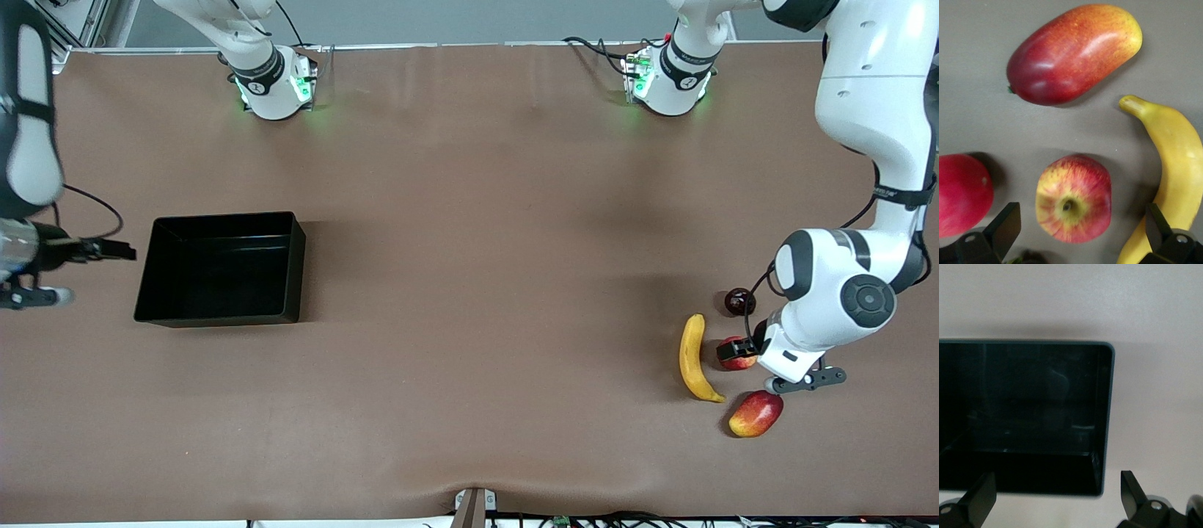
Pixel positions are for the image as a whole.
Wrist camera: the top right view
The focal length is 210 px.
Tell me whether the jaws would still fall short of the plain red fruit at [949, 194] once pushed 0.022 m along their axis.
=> No.
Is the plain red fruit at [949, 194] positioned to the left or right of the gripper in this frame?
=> Left.
